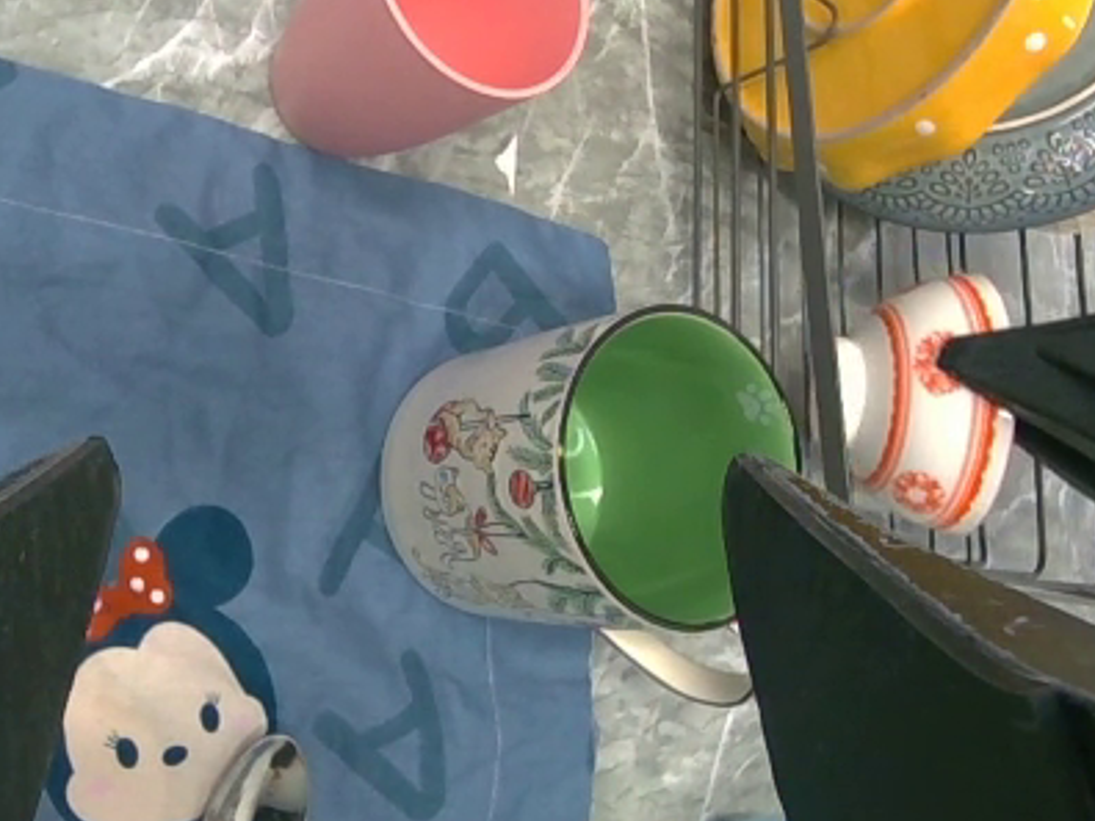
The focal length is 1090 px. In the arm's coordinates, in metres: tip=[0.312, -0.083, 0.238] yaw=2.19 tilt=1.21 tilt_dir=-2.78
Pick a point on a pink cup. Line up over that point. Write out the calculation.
Pink cup: pixel (441, 17)
Spot straight below the gripper: (38, 544)
Error right in the picture ≈ 0.110 m
Error up in the picture ≈ 0.191 m
Picture right, in the arm's axes = (cos(yaw), sin(yaw)) = (cos(2.19), sin(2.19)) = (-0.580, 0.814)
Picture up, in the arm's axes = (-sin(yaw), cos(yaw)) = (-0.814, -0.580)
Move = error right × picture right + error up × picture up = 0.110 × (-0.580, 0.814) + 0.191 × (-0.814, -0.580) = (-0.219, -0.021) m
Target = tip + move = (0.312, -0.083) + (-0.219, -0.021) = (0.093, -0.104) m
Distance to move = √((-0.219)² + (-0.021)²) = 0.220 m
Lined up already (within 0.02 m)? 0.220 ≥ 0.02, so no
